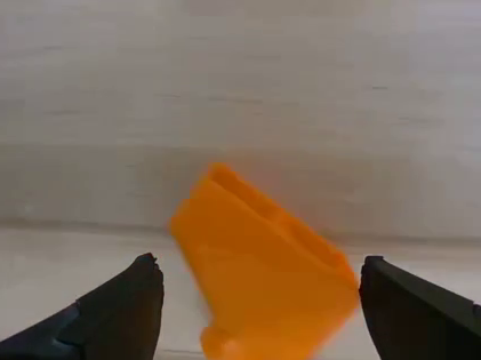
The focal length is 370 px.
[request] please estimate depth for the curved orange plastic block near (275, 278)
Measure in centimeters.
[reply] The distance from the camera to the curved orange plastic block near (275, 278) is 11.1 cm.
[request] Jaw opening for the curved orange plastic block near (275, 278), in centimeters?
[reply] The estimated width of the curved orange plastic block near (275, 278) is 6.0 cm.
